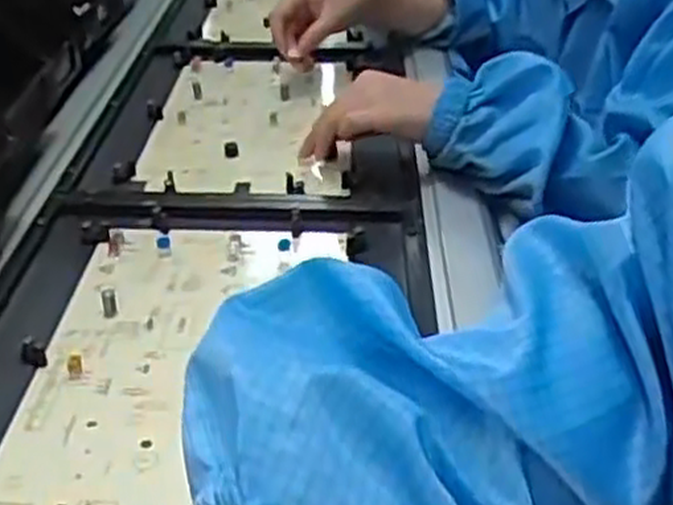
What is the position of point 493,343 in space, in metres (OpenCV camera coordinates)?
(0.051, 0.029, 0.290)

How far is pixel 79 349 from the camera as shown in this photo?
19.91 inches

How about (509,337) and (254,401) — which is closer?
(254,401)

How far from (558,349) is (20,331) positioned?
0.34 m

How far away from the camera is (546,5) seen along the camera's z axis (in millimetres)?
840

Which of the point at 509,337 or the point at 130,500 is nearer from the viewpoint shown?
the point at 509,337

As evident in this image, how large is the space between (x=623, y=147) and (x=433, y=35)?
0.34 m

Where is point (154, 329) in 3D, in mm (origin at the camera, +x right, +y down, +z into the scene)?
(-109, 46, 522)

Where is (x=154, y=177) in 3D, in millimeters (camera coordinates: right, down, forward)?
(-141, -58, 680)

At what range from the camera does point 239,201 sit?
644mm

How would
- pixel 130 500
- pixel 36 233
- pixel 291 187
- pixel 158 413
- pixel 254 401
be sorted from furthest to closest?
pixel 291 187 > pixel 36 233 > pixel 158 413 > pixel 130 500 > pixel 254 401

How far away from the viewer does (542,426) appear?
0.28 m

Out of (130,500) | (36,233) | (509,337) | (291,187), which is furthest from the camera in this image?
(291,187)

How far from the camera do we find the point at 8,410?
463 millimetres

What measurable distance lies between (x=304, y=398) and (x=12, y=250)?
370mm

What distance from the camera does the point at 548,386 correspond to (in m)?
0.28

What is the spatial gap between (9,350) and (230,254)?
15.8 cm

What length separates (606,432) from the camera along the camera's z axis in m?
0.29

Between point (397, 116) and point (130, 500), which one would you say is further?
point (397, 116)

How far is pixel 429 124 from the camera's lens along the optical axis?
0.64 meters

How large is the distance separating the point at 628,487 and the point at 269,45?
70.4cm

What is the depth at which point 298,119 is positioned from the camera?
76.5 cm

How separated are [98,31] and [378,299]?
667 mm
